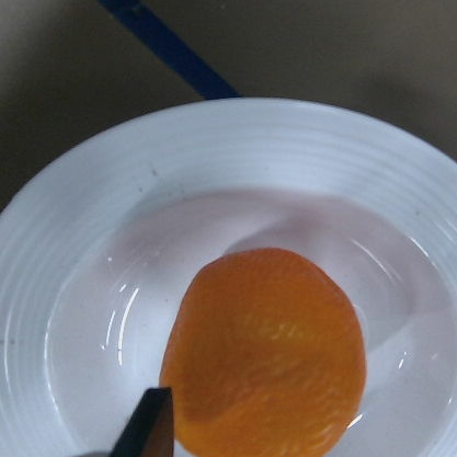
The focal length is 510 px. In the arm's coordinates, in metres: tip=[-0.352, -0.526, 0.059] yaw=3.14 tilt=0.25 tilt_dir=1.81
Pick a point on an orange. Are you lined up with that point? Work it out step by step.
Orange: pixel (264, 365)
Spot straight below the gripper: (322, 404)
Error right in the picture ~ -0.018 m
Error up in the picture ~ 0.021 m
Picture right, in the arm's axes = (cos(yaw), sin(yaw)) = (cos(3.14), sin(3.14)) = (-1.000, 0.002)
Picture up, in the arm's axes = (-sin(yaw), cos(yaw)) = (-0.002, -1.000)
Move = error right * picture right + error up * picture up = -0.018 * (-1.000, 0.002) + 0.021 * (-0.002, -1.000) = (0.018, -0.021) m
Target = tip + move = (-0.352, -0.526) + (0.018, -0.021) = (-0.334, -0.547) m
Distance to move = sqrt(0.018**2 + (-0.021)**2) = 0.028 m
Lined up (within 0.02 m)? 0.028 >= 0.02, so no
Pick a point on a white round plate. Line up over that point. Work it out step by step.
White round plate: pixel (84, 269)
Spot straight below the gripper: (322, 404)
Error right in the picture ~ -0.081 m
Error up in the picture ~ 0.033 m
Picture right, in the arm's axes = (cos(yaw), sin(yaw)) = (cos(3.14), sin(3.14)) = (-1.000, 0.002)
Picture up, in the arm's axes = (-sin(yaw), cos(yaw)) = (-0.002, -1.000)
Move = error right * picture right + error up * picture up = -0.081 * (-1.000, 0.002) + 0.033 * (-0.002, -1.000) = (0.081, -0.033) m
Target = tip + move = (-0.352, -0.526) + (0.081, -0.033) = (-0.271, -0.559) m
Distance to move = sqrt(0.081**2 + (-0.033)**2) = 0.087 m
Lined up to begin with (within 0.02 m)? 0.087 >= 0.02, so no
